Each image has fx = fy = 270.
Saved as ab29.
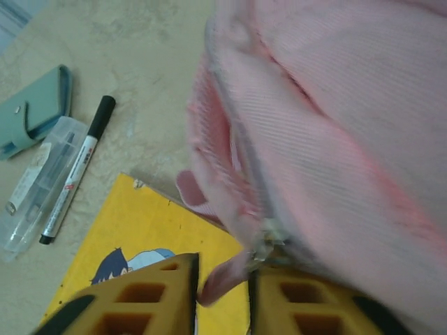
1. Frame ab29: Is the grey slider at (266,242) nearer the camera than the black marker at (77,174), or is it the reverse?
the grey slider
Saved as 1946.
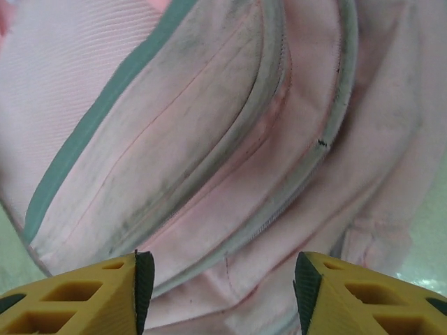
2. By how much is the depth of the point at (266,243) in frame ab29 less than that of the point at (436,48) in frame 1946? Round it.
6 centimetres
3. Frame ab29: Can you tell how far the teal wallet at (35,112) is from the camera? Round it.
29 centimetres
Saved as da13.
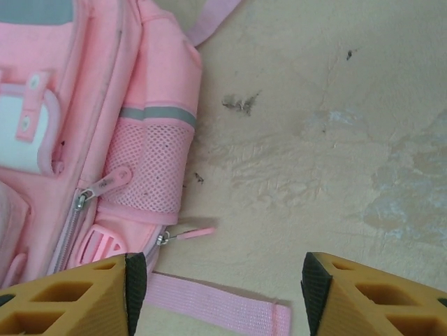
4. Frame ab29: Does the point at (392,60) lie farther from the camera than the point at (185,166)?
no
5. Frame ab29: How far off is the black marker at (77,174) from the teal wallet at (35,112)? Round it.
10 centimetres
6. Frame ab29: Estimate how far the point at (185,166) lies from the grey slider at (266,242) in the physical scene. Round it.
14 centimetres
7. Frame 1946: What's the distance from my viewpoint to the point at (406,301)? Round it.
6 centimetres
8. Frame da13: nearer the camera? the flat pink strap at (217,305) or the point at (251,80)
the flat pink strap at (217,305)
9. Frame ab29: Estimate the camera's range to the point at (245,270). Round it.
8 centimetres
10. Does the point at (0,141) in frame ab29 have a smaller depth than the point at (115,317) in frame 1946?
no
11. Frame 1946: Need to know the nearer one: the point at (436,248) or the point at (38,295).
the point at (38,295)
